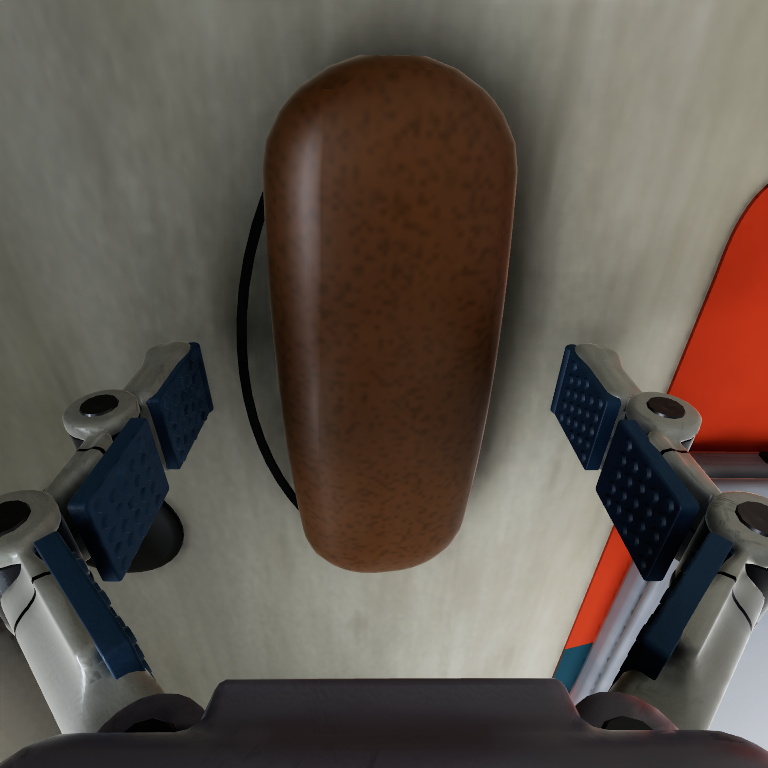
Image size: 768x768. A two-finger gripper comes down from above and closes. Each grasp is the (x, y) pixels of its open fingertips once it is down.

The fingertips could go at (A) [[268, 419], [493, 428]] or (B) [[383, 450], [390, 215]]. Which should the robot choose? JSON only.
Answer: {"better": "A", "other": "too_narrow"}

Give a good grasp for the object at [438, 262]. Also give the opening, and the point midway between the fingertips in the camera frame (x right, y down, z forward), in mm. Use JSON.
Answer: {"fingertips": [[254, 349], [517, 350]], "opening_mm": 81, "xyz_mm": [1, -10, 152]}

